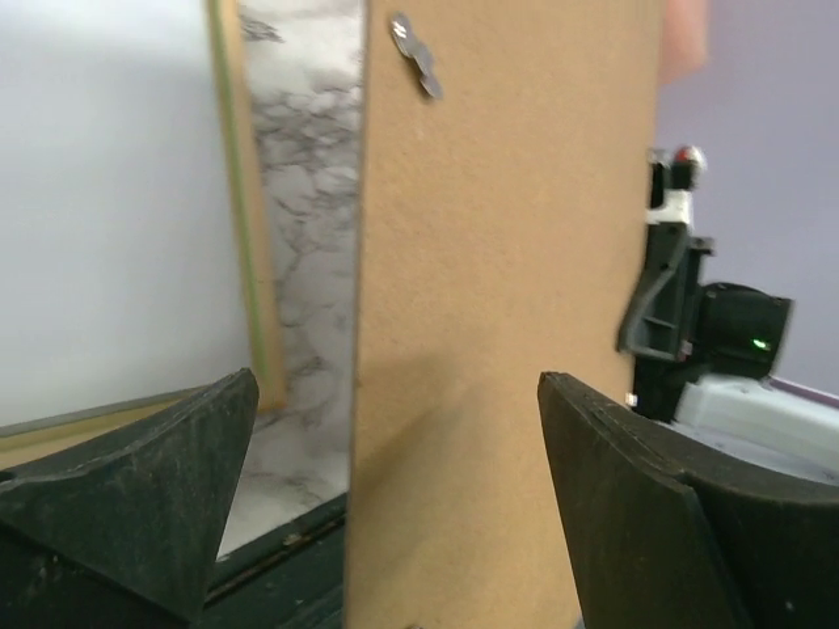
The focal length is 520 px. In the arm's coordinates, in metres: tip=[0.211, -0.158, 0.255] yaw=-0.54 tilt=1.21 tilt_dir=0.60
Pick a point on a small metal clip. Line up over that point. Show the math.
Small metal clip: at (407, 39)
Where the gripper would land: (400, 385)
Offset right in the picture ≈ -0.022 m
Offset up in the picture ≈ 0.086 m
Picture right, in the arm's axes = (cos(yaw), sin(yaw)) = (cos(-0.54), sin(-0.54)) = (0.858, -0.514)
Picture up, in the arm's axes = (-sin(yaw), cos(yaw)) = (0.514, 0.858)
Move = offset right · picture right + offset up · picture up = -0.022 · (0.858, -0.514) + 0.086 · (0.514, 0.858) = (0.025, 0.085) m
Target = tip + move = (0.211, -0.158) + (0.025, 0.085) = (0.236, -0.073) m
Distance to move = √(0.025² + 0.085²) = 0.089 m
Lined up before the move (within 0.02 m)? 0.089 ≥ 0.02, so no
